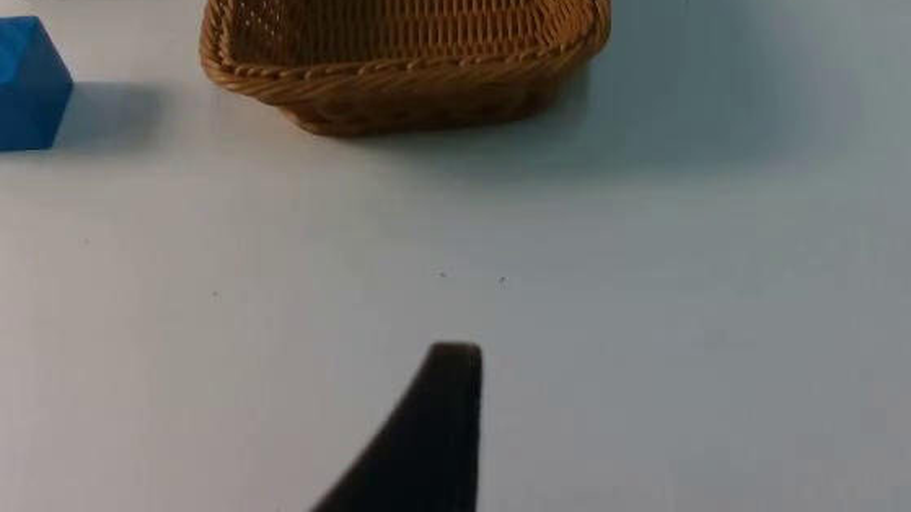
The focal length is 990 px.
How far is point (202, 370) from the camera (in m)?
0.431
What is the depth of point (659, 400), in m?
0.410
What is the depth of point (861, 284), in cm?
44.1
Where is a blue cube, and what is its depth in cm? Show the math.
Position in the image: (30, 80)
Opposite edges: (37, 17), (37, 149)
Size in pixels = 149 − 17 = 132 px
Real size ≈ 6.8 cm
Distance = focal length × real size / size in pixels = 990 × 6.8 / 132 = 51.0 cm
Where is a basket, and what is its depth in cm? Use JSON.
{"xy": [409, 98], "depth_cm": 47.6}
